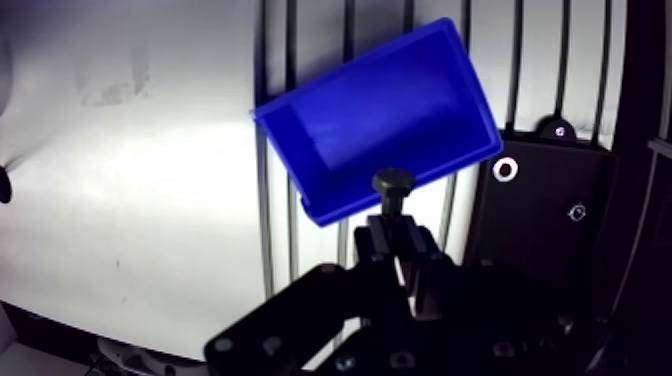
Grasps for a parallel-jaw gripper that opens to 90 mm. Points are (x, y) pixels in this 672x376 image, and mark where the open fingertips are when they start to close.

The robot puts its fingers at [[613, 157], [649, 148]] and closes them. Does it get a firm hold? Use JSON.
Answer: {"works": false, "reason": "finger_hits_object"}

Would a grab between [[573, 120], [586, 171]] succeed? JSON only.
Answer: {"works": true}

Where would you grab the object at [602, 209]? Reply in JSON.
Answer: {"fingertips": [[584, 194], [624, 182]]}

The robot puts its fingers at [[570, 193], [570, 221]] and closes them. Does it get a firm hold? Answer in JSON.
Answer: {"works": true}

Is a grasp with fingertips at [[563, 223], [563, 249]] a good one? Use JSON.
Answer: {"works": false, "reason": "misses"}

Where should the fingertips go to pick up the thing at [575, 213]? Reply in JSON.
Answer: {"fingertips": [[560, 222], [585, 190]]}

